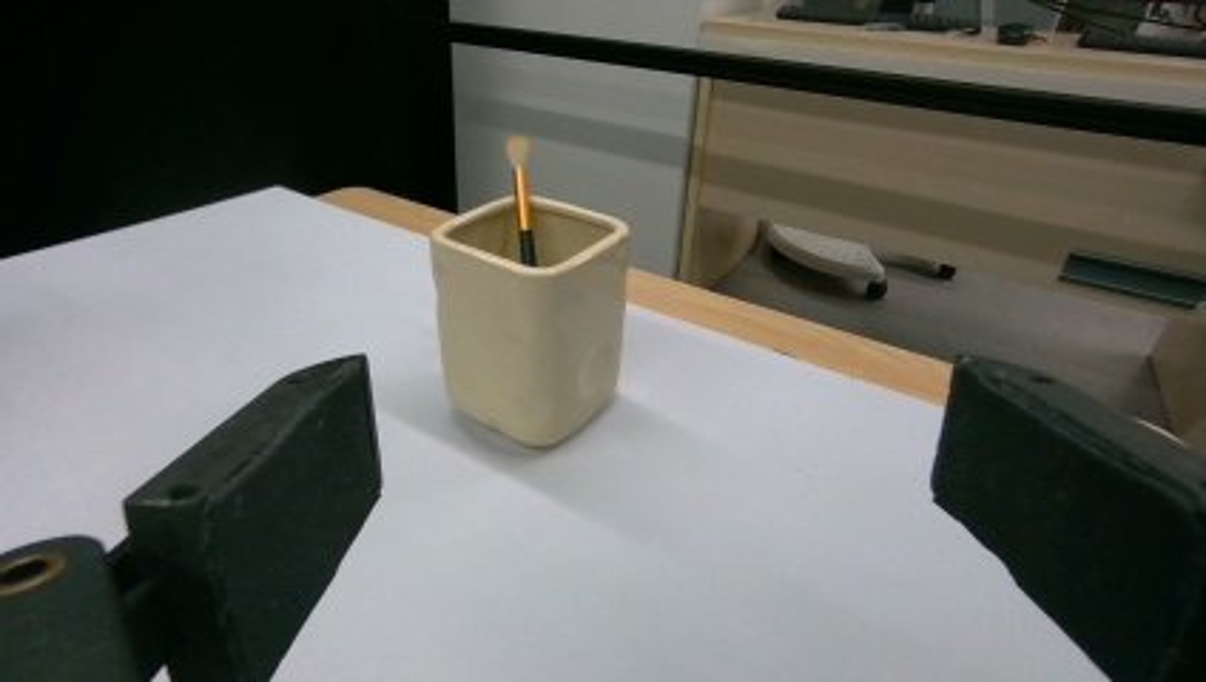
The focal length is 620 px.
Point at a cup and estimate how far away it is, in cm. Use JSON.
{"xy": [533, 319], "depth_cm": 27.6}
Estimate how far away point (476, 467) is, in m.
0.314
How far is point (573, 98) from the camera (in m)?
1.561
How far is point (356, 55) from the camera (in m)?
1.475
